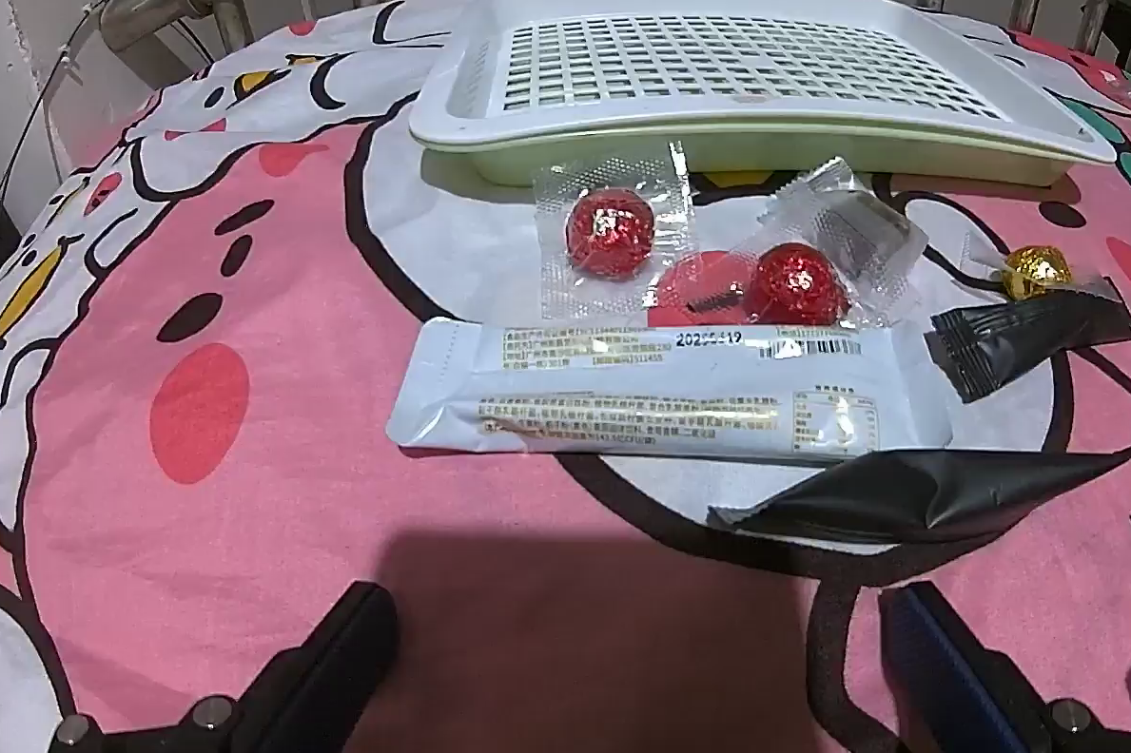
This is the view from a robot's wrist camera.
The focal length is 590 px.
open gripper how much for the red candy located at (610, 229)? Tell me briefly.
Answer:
About 25 mm, judging by the image.
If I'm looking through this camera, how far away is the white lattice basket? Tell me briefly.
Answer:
Estimated at 259 mm.
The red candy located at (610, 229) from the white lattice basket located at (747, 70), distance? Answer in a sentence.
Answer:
I get 172 mm.
